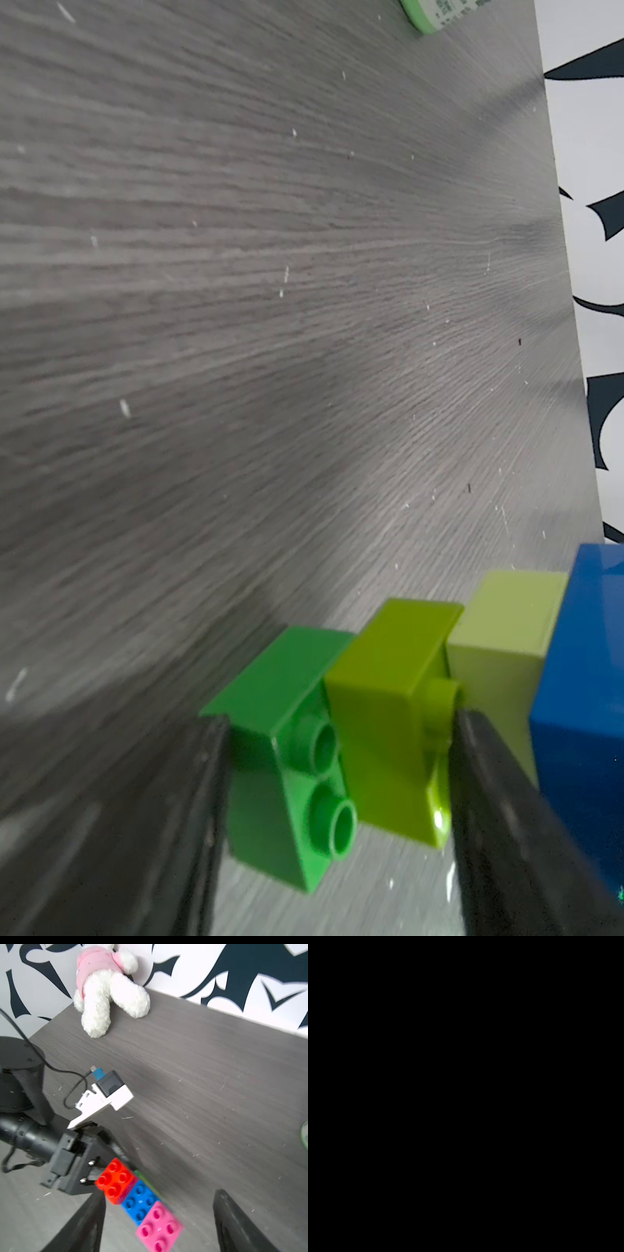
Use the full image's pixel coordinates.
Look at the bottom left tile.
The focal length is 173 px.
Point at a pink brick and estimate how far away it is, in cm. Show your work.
Location: (159, 1226)
Opposite edges: (143, 1219), (175, 1240)
Size in the image = √((175 - 143)² + (1240 - 1219)²) = 38 px
Physical size ≈ 3.2 cm
Depth = focal length · physical size / size in the image = 173 · 3.2 / 38 = 14.6 cm
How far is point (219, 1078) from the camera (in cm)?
33.8
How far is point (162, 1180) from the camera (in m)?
0.267
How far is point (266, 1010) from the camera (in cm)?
39.2
